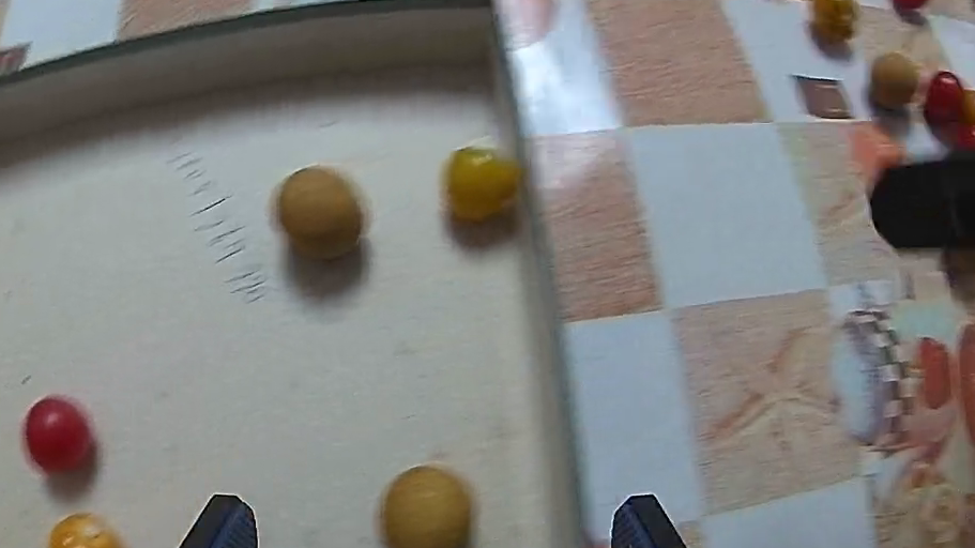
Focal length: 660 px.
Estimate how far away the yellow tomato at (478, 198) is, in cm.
19.6
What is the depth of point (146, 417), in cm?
19.1
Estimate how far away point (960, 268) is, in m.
0.202
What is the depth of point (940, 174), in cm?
9.3
